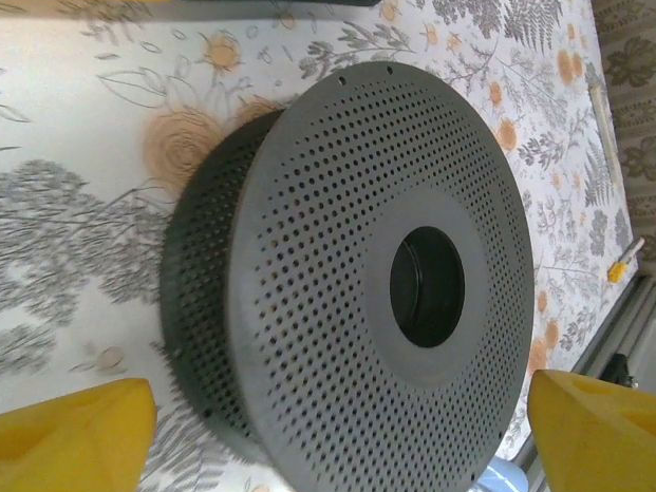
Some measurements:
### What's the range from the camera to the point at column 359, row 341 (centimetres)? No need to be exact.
Around 15 cm.

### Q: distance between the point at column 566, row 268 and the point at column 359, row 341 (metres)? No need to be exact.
It comes to 0.38 m.

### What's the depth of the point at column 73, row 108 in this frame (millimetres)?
157 mm from the camera.

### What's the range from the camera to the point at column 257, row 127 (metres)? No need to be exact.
The point at column 257, row 127 sits about 0.20 m away.

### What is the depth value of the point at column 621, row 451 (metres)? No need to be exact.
0.06 m or so.

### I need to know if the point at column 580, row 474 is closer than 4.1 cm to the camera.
no

